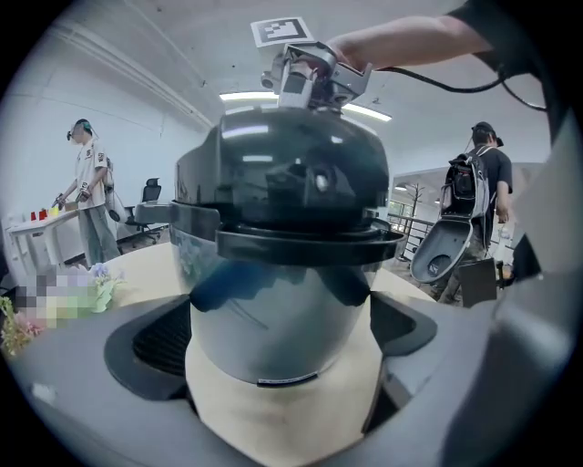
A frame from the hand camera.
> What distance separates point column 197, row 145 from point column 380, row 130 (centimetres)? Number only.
540.7
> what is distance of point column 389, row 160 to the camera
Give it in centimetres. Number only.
335.2
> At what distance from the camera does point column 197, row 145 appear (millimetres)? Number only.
3228
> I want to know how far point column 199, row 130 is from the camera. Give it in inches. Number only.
123.8
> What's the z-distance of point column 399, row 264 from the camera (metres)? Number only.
2.510
